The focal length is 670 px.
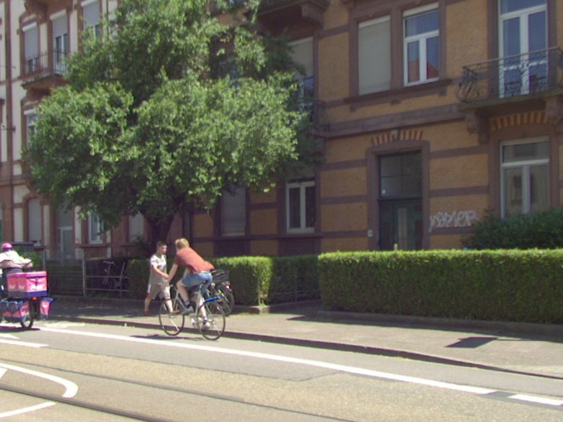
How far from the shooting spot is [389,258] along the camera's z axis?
40.8 feet

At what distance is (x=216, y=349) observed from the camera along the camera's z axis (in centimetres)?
962

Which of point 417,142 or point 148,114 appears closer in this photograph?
point 148,114

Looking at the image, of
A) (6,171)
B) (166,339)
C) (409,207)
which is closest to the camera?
(166,339)

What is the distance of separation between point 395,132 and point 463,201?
99.6 inches

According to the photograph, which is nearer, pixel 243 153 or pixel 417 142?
pixel 243 153

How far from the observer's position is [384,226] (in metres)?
18.9

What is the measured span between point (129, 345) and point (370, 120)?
11.0 metres

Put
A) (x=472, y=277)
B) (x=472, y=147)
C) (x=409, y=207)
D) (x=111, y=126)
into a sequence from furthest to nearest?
(x=409, y=207)
(x=472, y=147)
(x=111, y=126)
(x=472, y=277)

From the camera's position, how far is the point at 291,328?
1130 cm

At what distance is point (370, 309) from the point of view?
502 inches

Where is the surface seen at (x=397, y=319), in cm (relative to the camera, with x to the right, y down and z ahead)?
(201, 188, 1218)

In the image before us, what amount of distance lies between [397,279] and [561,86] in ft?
19.9

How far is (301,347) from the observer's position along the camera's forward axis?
9.71 metres

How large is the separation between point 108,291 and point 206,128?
244 inches

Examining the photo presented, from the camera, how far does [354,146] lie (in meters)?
19.2

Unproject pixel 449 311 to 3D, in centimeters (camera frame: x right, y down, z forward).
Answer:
(288, 171, 1213)

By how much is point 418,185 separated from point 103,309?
423 inches

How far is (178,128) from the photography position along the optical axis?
15.6m

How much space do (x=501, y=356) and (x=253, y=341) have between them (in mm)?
3627

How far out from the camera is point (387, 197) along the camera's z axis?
1884 centimetres

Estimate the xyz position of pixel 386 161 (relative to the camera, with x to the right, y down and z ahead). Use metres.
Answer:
(2.89, -1.33, 19.68)

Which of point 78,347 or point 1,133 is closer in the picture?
point 78,347
